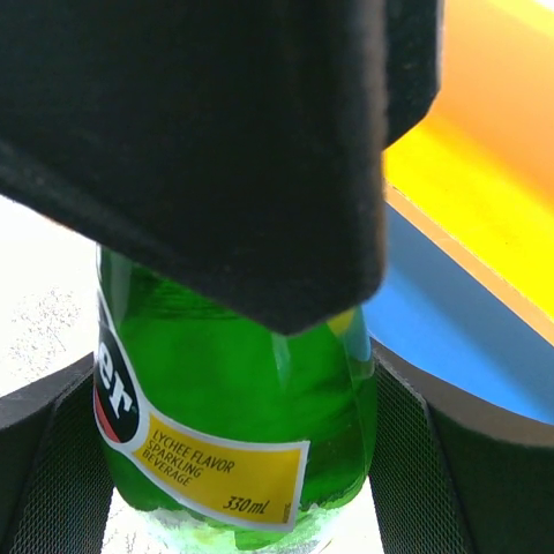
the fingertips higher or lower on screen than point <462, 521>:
higher
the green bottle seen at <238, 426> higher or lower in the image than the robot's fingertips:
lower
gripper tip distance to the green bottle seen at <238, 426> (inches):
2.9
